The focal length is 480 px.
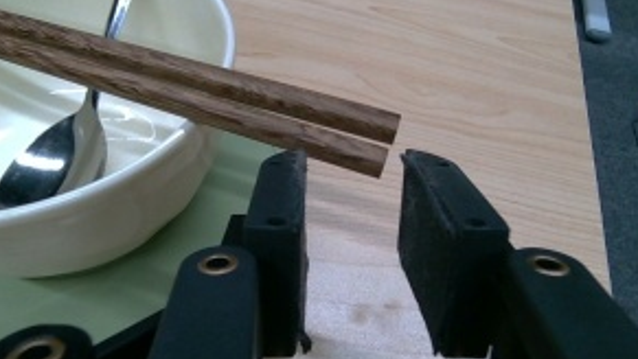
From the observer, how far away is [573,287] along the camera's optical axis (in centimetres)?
6.6

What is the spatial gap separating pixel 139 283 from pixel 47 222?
63 mm

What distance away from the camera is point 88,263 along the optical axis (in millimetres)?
133

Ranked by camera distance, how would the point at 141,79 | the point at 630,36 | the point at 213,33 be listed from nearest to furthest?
1. the point at 141,79
2. the point at 213,33
3. the point at 630,36

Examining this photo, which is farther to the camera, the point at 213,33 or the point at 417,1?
the point at 417,1

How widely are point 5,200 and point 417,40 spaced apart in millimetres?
208

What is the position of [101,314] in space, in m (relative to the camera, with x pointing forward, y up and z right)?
(0.152, -0.043, -0.070)

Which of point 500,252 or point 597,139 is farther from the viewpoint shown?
point 597,139

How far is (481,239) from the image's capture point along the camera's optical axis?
0.075 m

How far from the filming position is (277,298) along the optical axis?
7.7 cm

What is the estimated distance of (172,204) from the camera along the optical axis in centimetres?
13.6

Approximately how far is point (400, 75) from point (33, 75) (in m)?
0.164

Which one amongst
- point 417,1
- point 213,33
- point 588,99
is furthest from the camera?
point 588,99

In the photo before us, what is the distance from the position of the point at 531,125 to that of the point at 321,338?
0.480 feet

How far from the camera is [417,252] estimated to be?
9.2 cm

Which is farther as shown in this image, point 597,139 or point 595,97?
point 595,97

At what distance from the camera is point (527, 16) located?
28.6cm

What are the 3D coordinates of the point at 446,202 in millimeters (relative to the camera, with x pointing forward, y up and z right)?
(82, -4, 22)

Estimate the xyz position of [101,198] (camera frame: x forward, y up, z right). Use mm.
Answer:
(106, -4, -49)

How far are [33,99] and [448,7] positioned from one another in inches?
8.90

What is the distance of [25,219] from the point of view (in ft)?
0.326

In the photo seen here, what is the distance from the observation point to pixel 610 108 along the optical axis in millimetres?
1203

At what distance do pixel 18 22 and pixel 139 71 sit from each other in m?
0.033
